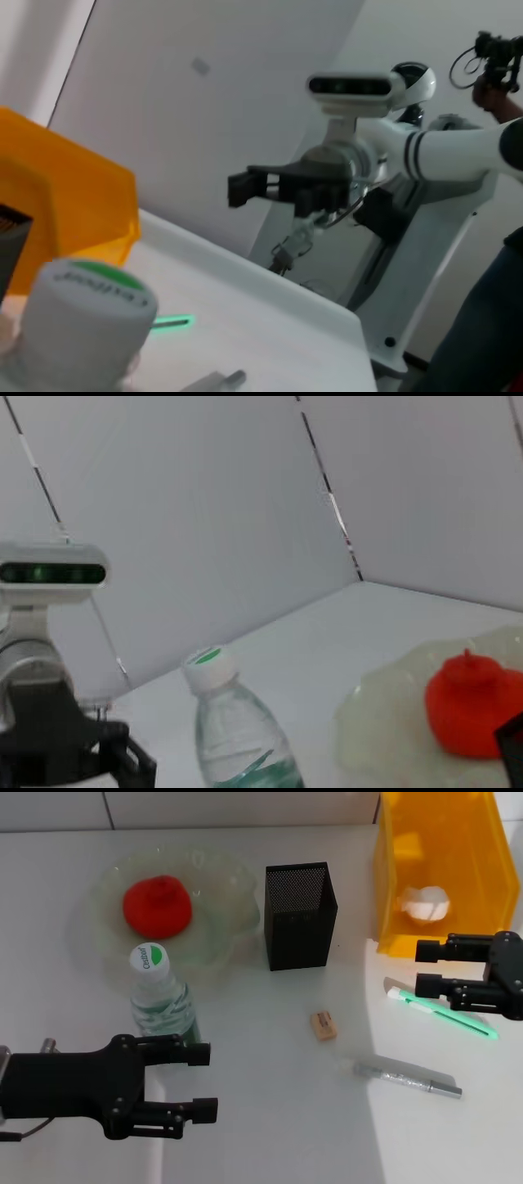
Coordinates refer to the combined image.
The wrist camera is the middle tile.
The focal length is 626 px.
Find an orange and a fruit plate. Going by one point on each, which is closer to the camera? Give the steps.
Orange: pixel (473, 703), depth: about 47.5 cm
Fruit plate: pixel (386, 731), depth: about 52.4 cm
Compare the depths: 47.5 < 52.4
Closer to the camera: orange
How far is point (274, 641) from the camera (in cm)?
89.2
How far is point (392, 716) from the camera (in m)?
0.535
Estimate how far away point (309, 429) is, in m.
0.973
